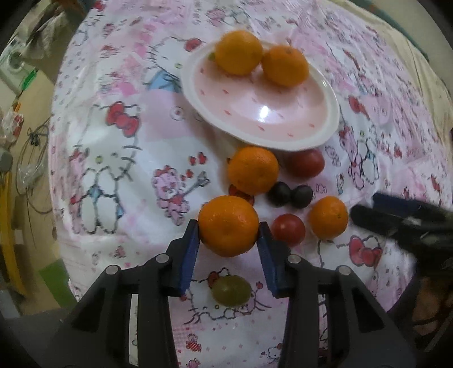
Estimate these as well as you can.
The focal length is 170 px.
Tell me the width of the orange tangerine at (228, 224) in the real world.
3.9 centimeters
Pick the nearer of the orange tangerine at (228, 224) and the pink plate at (283, 119).
The orange tangerine
How far off is the green grape at (231, 288) from whoever took this picture?
11.9 centimeters
